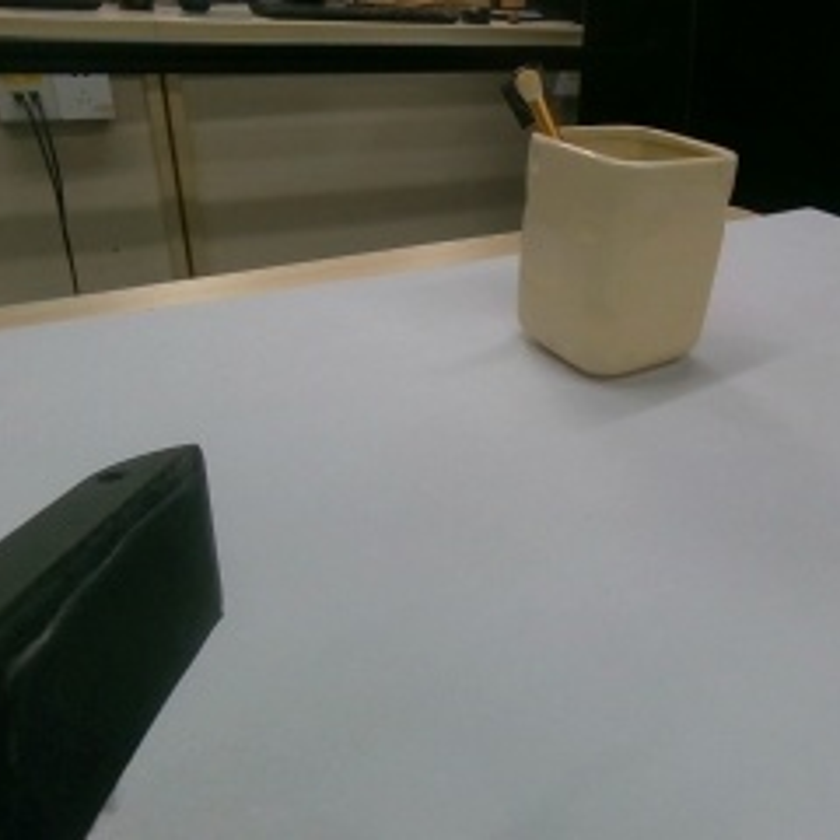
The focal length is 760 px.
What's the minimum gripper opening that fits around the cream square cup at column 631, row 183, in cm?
9.7
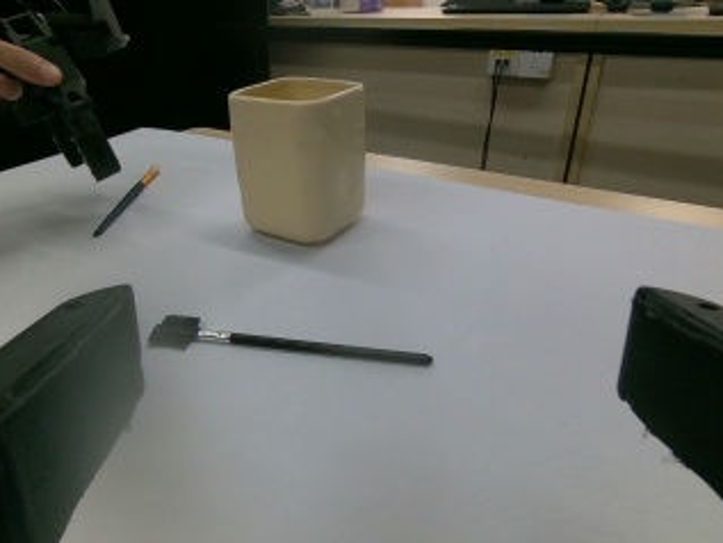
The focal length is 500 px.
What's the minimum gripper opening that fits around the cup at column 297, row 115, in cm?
9.8
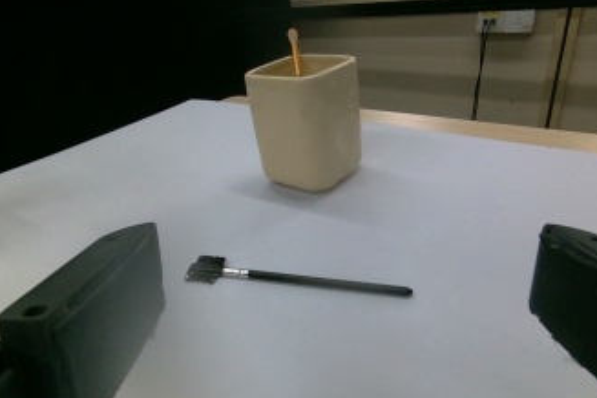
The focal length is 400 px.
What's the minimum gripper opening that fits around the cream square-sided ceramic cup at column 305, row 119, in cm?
9.7
